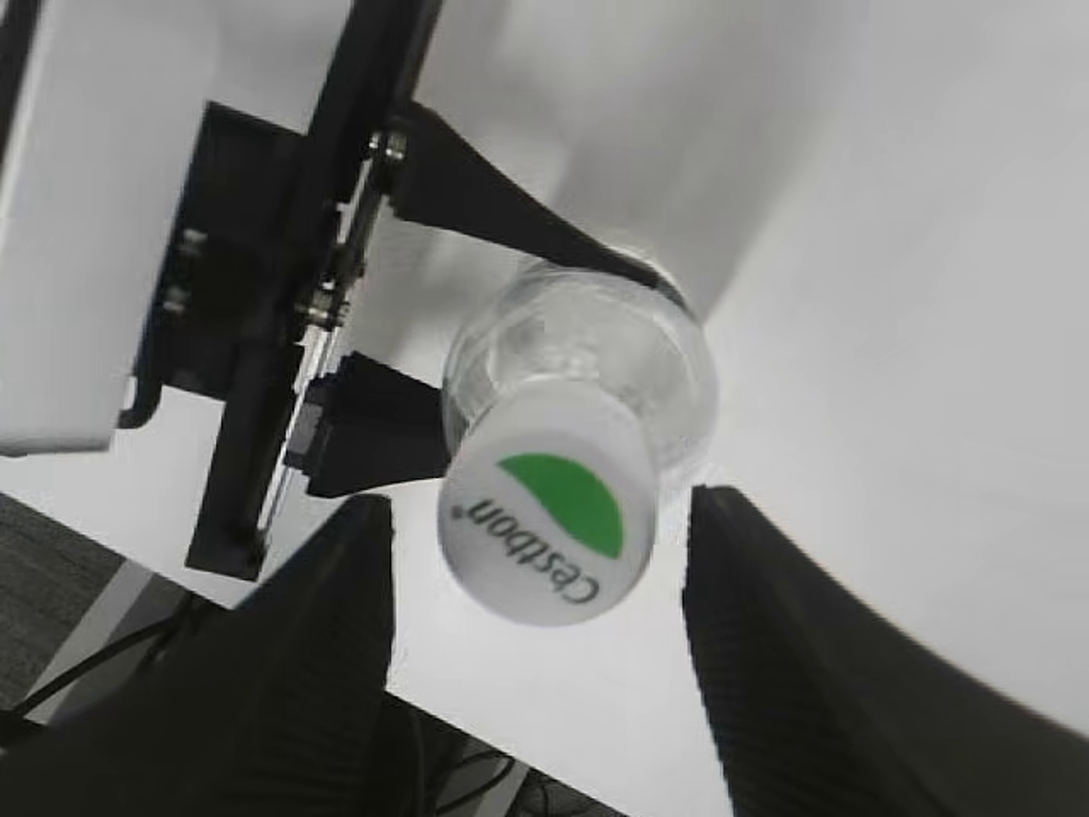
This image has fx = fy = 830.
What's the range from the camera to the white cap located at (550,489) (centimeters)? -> Roughly 11 centimeters from the viewpoint.
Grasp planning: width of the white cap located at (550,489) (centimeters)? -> I'd say 3 centimeters.
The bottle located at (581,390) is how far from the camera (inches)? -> It's roughly 5 inches from the lens.
